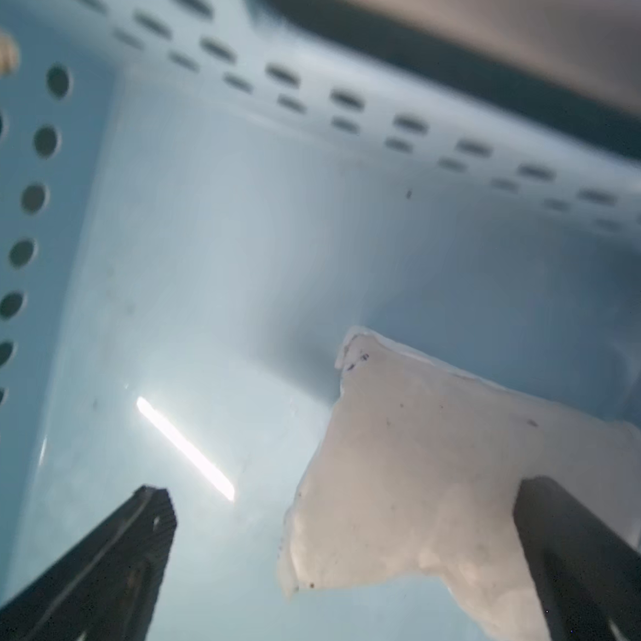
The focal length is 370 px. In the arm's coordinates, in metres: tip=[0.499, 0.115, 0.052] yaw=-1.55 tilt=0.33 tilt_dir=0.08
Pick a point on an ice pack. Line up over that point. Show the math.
Ice pack: pixel (422, 475)
Where the gripper would land: (336, 510)
Error right in the image ≈ 0.022 m
Error up in the image ≈ 0.010 m
Image right, in the arm's axes = (cos(yaw), sin(yaw)) = (cos(-1.55), sin(-1.55)) = (0.021, -1.000)
Image up, in the arm's axes = (-sin(yaw), cos(yaw)) = (1.000, 0.021)
Move = error right × image right + error up × image up = 0.022 × (0.021, -1.000) + 0.010 × (1.000, 0.021) = (0.010, -0.022) m
New position = tip + move = (0.499, 0.115) + (0.010, -0.022) = (0.509, 0.093) m
Distance to move = √(0.010² + (-0.022)²) = 0.024 m
Lined up before moving (within 0.02 m)? 0.024 ≥ 0.02, so no
